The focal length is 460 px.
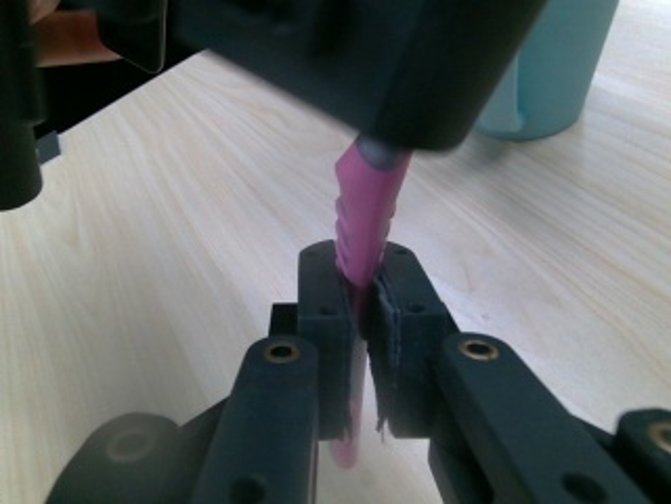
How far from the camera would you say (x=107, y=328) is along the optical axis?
0.852ft

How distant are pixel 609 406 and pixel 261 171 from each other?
0.232 meters

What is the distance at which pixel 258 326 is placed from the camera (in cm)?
23.1

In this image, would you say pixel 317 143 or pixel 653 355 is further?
pixel 317 143

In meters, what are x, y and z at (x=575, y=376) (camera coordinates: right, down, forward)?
(0.093, 0.048, 0.180)

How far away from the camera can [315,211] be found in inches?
10.70

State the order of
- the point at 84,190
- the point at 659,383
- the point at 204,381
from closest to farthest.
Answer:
1. the point at 659,383
2. the point at 204,381
3. the point at 84,190

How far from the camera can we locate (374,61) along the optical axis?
0.056 meters

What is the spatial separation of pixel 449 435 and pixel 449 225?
177 mm

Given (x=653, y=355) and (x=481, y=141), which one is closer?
(x=653, y=355)

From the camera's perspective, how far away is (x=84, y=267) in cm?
29.8

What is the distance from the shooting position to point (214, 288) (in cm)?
25.6

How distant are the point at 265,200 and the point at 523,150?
0.505 feet

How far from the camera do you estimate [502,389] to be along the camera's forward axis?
0.203 feet

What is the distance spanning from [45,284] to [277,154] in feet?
0.599

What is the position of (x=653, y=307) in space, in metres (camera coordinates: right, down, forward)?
(0.128, 0.022, 0.190)

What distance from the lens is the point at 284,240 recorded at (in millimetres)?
264

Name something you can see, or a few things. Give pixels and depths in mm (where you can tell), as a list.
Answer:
- pink handle (370, 204)
- teal cup (550, 74): 225 mm
